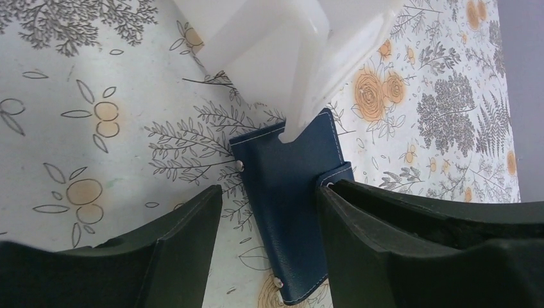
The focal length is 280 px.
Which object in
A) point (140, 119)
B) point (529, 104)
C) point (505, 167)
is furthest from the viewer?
point (529, 104)

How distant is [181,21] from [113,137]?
0.07 meters

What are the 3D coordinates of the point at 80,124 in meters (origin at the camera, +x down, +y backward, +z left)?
(-0.014, -0.118, 0.084)

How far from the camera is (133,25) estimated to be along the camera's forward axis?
0.13m

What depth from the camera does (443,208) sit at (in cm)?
12.3

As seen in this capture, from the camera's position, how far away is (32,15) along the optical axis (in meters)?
0.11

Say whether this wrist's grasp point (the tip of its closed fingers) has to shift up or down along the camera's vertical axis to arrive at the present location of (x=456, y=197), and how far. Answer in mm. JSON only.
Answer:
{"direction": "down", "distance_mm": 29}

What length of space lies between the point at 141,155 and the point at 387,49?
0.761 feet

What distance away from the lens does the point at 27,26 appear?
110 mm

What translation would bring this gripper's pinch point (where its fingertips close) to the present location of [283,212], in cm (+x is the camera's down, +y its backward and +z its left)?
(1.3, -0.7, -0.8)

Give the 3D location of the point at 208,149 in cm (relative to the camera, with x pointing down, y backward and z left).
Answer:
(-0.4, -15.1, 3.5)

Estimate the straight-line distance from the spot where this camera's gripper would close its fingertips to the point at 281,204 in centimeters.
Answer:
1.2

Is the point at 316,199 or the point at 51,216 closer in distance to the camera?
the point at 51,216

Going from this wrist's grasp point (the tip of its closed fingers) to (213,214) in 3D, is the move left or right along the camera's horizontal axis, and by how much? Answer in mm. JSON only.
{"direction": "left", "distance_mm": 27}

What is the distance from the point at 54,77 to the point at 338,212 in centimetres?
12.9

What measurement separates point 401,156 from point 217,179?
185 mm

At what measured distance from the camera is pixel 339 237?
10.6 cm

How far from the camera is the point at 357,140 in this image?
0.22 m

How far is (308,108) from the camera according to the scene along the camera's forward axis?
0.427 feet

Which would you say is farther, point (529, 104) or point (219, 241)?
point (529, 104)

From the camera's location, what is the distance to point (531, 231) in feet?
0.30

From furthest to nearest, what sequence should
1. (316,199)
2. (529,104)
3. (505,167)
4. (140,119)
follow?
(529,104)
(505,167)
(316,199)
(140,119)

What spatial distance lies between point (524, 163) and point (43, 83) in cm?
66.7

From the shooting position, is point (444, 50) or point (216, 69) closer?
point (216, 69)

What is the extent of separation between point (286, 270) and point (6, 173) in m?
0.14

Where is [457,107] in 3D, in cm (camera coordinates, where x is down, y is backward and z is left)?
(-6.1, -33.5, -22.5)

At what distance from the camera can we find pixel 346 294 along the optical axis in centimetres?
9.8
